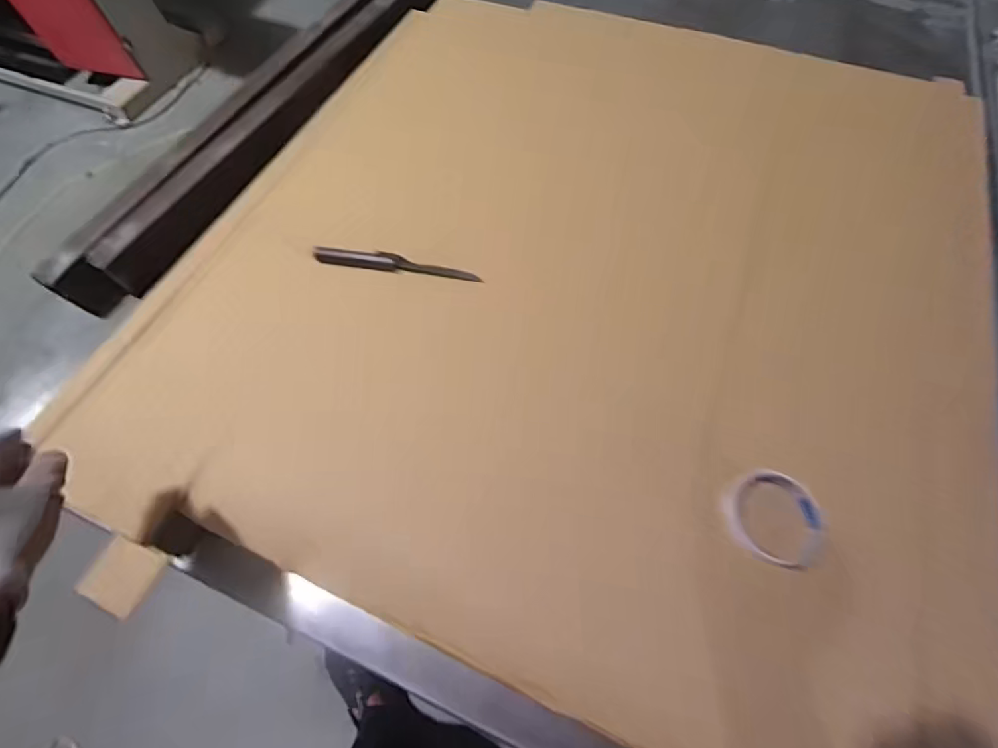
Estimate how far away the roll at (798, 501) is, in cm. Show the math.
Opposite edges: (724, 519), (824, 520)
Actual span across the line of sight ~ 10.2 cm
Span in pixels = sqrt((824 - 724)**2 + (520 - 519)**2) = 100 px
Focal length ~ 510 px
Distance from the camera = focal length * actual span / span in pixels = 510 * 10.2 / 100 = 52.0 cm
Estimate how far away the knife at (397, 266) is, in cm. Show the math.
Opposite edges: (312, 256), (479, 276)
Actual span across the line of sight ~ 22.8 cm
Span in pixels = sqrt((479 - 312)**2 + (276 - 256)**2) = 168 px
Distance from the camera = focal length * actual span / span in pixels = 510 * 22.8 / 168 = 69.2 cm
